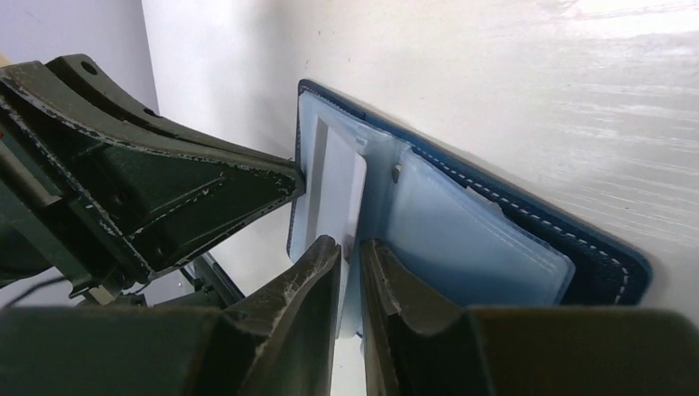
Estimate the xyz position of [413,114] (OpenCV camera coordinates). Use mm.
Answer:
(22, -29, 133)

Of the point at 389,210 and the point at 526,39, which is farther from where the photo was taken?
the point at 389,210

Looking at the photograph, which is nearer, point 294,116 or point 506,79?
point 506,79

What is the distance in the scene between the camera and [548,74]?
0.09 metres

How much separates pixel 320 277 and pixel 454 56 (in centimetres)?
7.4

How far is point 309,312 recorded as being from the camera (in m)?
0.08

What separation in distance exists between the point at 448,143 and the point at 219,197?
0.11m

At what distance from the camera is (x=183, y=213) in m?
0.18

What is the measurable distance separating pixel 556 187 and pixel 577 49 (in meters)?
0.03

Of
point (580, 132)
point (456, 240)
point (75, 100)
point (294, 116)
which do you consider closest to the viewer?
point (580, 132)

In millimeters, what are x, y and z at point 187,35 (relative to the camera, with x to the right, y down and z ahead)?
(-147, -147, 354)

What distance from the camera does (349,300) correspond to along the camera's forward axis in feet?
0.53

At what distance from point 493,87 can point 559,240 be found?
1.73 inches

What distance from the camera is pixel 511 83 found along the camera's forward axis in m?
0.10

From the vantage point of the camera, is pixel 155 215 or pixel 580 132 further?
pixel 155 215

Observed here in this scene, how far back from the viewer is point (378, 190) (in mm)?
141

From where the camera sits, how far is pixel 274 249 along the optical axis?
0.896 ft

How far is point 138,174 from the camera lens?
16.8cm

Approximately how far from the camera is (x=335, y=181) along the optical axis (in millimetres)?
160

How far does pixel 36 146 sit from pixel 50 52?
19.54 inches

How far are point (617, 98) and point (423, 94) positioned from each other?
0.191ft

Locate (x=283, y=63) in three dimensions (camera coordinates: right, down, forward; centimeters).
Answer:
(-3.5, -7.1, 20.7)

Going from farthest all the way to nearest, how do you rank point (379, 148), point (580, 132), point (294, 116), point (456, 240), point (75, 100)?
point (294, 116) → point (75, 100) → point (379, 148) → point (456, 240) → point (580, 132)
